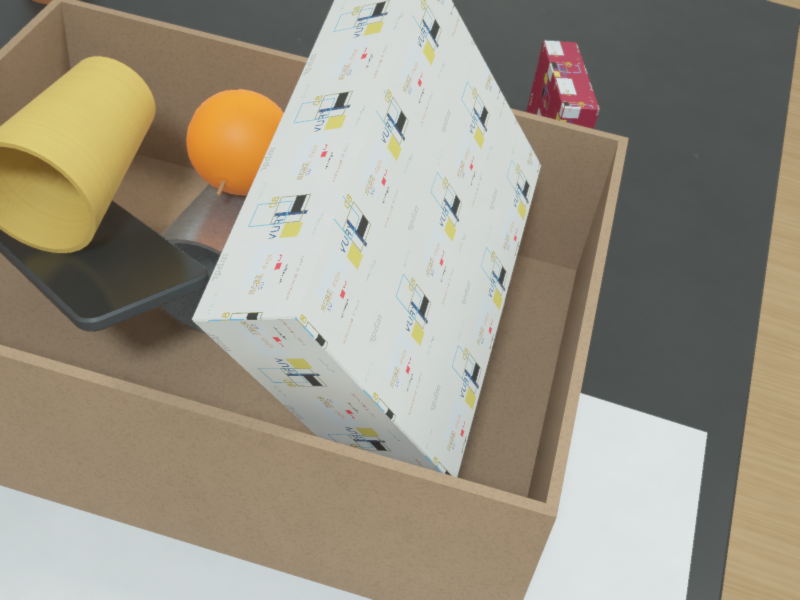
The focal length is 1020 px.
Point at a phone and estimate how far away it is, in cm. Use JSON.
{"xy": [109, 272], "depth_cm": 57.0}
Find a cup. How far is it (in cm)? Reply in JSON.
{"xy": [79, 144], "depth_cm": 55.8}
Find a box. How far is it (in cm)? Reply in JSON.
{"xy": [379, 235], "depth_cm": 47.4}
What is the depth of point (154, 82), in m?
0.728
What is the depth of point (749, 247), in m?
0.790
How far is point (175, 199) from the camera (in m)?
0.749
